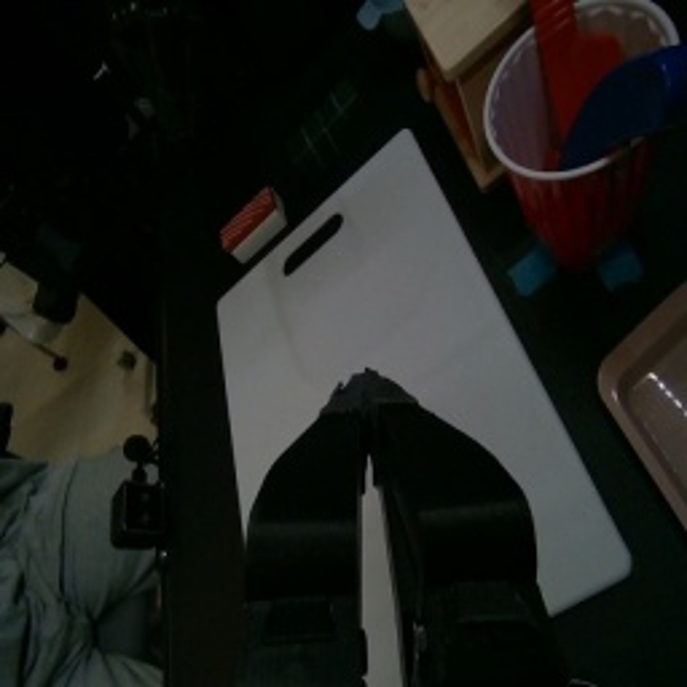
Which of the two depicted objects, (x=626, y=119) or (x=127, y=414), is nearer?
(x=626, y=119)

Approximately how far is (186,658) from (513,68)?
438 mm

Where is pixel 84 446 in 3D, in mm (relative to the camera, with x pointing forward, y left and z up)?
(1844, 1152, -350)

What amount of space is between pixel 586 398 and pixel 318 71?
1.538 ft

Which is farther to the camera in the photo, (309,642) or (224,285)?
(224,285)

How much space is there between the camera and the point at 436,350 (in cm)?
34.3

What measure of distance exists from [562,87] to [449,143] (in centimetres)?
15.5

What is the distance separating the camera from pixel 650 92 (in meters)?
0.165

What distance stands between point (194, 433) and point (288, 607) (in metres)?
0.427

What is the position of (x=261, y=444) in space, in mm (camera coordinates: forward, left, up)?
(407, 81, -74)

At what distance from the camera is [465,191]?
0.380 metres

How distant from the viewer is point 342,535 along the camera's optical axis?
0.072m

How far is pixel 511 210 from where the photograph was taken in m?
0.351

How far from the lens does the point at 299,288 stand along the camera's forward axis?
0.450 metres

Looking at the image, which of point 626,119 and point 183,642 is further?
point 183,642

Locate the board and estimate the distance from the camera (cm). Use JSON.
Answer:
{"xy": [403, 323], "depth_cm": 36.7}

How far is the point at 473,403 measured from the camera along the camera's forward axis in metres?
0.313

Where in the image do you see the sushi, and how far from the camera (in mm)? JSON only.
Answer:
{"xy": [250, 221], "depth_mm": 489}

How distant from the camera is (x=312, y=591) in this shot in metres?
0.071
